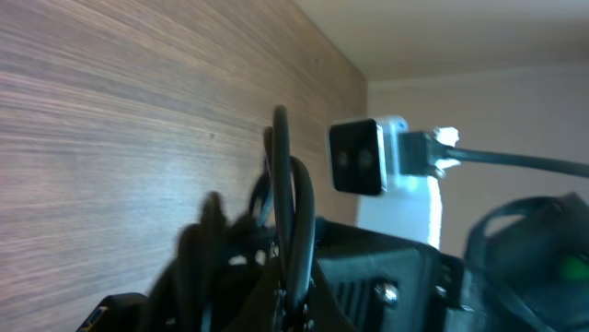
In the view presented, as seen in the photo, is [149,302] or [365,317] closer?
[149,302]

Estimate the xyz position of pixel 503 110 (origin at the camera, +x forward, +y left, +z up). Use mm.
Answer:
(757, -535, 145)

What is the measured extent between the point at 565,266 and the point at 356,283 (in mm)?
116

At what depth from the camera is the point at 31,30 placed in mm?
206

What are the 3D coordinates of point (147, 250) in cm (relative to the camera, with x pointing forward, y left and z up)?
(28.9, 14.3, -8.1)

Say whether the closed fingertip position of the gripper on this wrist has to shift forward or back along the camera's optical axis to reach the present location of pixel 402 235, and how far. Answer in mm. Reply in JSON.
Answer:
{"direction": "forward", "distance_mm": 66}

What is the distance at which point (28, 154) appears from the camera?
20.7 centimetres

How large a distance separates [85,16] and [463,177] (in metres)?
0.83

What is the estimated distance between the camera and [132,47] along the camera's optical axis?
0.883 feet

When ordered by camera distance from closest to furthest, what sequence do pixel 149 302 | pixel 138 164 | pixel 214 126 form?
1. pixel 149 302
2. pixel 138 164
3. pixel 214 126

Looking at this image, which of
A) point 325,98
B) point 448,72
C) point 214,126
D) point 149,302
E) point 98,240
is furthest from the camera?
point 448,72

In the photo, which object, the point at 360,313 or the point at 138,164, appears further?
the point at 138,164

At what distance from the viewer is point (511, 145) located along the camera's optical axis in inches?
29.31

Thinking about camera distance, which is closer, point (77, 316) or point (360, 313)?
point (360, 313)

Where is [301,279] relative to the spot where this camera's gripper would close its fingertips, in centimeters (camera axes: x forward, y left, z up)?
(-2.1, -0.3, 0.6)

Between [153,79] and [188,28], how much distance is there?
0.08m

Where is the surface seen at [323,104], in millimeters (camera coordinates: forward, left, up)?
(628, -60, 130)

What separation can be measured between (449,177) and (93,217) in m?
0.80

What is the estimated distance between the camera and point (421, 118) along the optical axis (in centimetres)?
84.2

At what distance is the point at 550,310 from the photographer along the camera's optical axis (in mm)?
151

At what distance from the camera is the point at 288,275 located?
77 millimetres

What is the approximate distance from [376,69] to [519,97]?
0.36 meters

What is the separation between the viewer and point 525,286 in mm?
155

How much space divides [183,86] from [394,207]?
0.26m

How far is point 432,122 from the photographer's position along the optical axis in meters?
0.83

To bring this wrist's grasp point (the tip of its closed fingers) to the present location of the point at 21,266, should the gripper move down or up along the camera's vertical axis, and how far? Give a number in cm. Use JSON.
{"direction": "down", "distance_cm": 3.5}

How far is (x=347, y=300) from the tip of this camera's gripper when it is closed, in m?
0.03
